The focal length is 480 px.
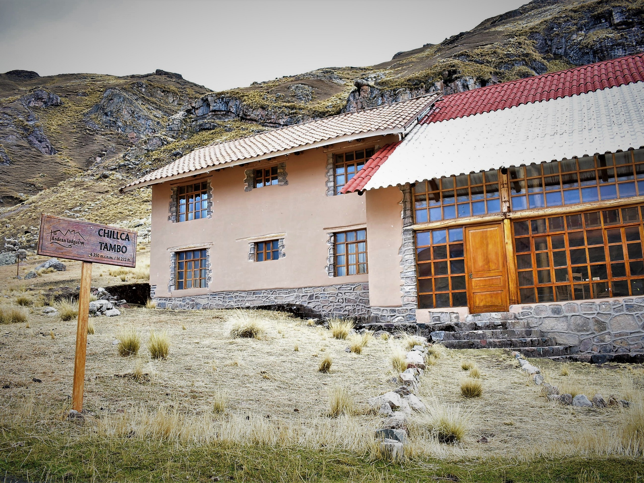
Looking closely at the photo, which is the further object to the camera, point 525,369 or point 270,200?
point 270,200

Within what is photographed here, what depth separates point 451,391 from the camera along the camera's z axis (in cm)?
695

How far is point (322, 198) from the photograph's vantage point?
51.6 ft

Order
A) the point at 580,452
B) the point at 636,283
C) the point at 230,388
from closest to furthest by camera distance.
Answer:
the point at 580,452 → the point at 230,388 → the point at 636,283

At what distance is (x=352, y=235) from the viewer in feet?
50.0

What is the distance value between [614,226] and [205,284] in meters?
13.0

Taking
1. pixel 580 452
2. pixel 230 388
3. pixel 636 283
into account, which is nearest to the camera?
pixel 580 452

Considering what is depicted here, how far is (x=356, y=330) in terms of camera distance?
12.5 meters

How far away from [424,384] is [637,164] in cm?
742

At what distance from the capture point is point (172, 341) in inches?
384

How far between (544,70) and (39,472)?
62828 millimetres

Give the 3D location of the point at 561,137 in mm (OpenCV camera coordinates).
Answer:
(5680, -2471, 11453)

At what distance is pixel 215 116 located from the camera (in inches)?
2184

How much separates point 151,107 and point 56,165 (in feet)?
68.3

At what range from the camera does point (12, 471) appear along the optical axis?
3725mm

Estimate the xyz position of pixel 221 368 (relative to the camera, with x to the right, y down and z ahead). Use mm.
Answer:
(-1594, 2021, 7648)

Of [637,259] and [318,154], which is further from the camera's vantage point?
[318,154]

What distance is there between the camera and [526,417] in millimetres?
5648

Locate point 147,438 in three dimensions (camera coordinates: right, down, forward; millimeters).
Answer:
(-1606, 1809, 4438)

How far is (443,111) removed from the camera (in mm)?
16094

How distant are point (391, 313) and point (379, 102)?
140 feet

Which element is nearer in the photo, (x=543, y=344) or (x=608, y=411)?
(x=608, y=411)

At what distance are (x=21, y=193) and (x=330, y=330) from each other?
163 ft
